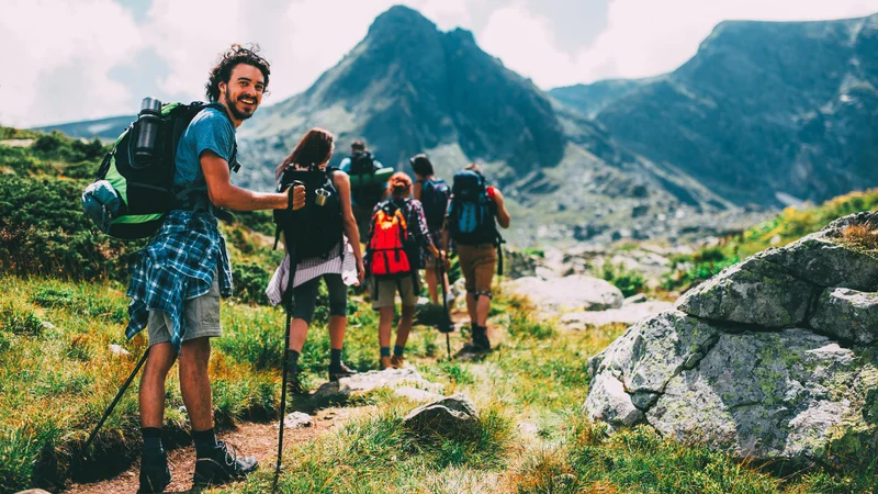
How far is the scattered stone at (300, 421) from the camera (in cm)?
481.2
